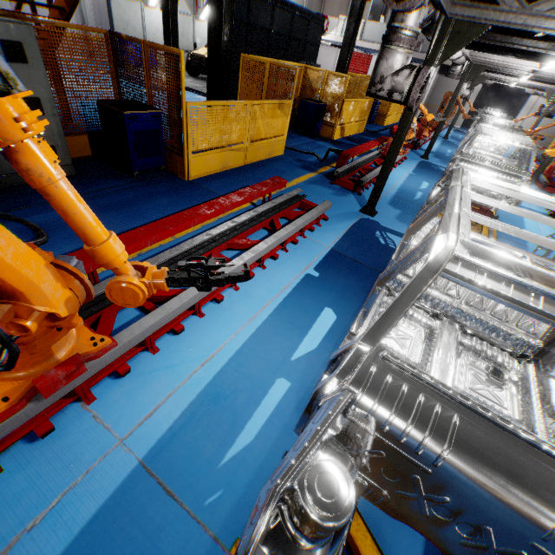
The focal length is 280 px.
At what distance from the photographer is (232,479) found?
213 cm

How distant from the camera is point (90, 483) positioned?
197 cm

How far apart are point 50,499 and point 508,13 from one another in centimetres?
759

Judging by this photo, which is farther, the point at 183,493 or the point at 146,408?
the point at 146,408

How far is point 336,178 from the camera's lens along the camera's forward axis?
739cm

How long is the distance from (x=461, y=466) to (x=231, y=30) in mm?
8511

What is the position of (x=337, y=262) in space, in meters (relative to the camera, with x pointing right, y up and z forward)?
(1.02, 0.26, 4.69)

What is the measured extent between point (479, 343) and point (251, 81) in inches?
358

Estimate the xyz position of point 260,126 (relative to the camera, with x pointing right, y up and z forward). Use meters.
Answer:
(-0.45, 4.02, 7.38)

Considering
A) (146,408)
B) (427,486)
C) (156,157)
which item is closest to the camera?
(427,486)

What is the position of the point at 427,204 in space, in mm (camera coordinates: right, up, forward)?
(1804, 883, 3346)

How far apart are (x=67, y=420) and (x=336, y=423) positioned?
2186mm

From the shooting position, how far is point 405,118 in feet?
17.2

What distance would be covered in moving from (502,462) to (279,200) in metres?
4.68

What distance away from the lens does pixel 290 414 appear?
2590 millimetres

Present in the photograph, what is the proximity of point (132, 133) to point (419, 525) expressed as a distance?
6.57m

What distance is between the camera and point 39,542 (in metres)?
1.71

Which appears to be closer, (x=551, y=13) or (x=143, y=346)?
(x=143, y=346)

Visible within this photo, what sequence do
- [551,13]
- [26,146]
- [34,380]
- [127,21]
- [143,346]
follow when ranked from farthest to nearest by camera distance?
[127,21]
[551,13]
[143,346]
[34,380]
[26,146]

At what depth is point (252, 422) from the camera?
2473 mm

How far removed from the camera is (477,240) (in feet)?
12.2

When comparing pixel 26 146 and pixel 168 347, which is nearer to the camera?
pixel 26 146

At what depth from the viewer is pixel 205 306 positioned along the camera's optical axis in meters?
3.42
